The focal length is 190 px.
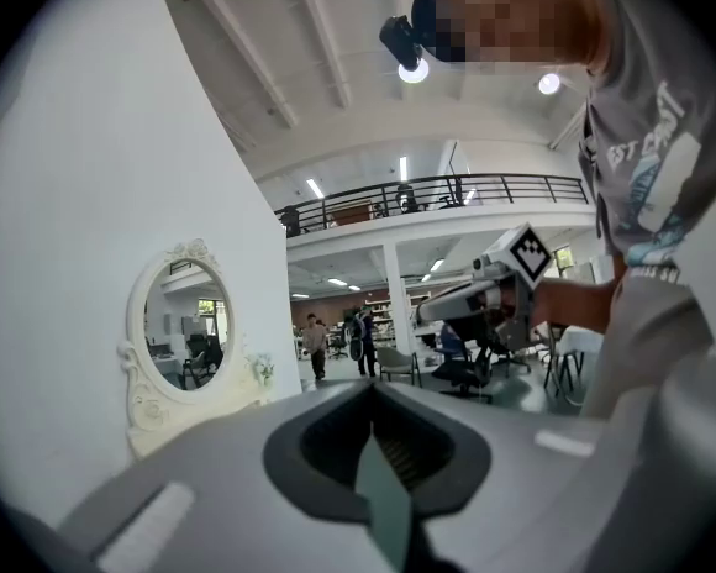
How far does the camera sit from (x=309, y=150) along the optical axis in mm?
3726

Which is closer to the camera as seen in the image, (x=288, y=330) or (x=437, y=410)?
(x=437, y=410)

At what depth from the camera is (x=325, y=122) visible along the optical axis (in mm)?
3525

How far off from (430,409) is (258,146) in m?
5.871

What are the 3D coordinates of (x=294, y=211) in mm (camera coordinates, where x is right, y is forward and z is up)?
(-1384, 3801, 1625)

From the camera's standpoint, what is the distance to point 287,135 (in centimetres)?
369.0

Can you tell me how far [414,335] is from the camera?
3.334 metres

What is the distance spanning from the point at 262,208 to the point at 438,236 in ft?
9.246

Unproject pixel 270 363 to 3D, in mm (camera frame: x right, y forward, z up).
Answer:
(-544, 1051, -477)

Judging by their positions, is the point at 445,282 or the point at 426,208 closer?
the point at 426,208

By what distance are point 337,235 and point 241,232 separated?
2.382 metres

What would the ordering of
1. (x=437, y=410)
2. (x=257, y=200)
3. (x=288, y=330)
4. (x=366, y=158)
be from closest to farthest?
(x=437, y=410)
(x=257, y=200)
(x=288, y=330)
(x=366, y=158)

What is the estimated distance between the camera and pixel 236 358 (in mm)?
884

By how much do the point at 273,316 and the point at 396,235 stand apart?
2573 millimetres

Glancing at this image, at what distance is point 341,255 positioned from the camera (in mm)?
3601

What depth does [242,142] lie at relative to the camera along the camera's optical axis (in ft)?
11.795

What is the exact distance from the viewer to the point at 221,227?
2.991 ft

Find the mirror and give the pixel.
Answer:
(188, 332)
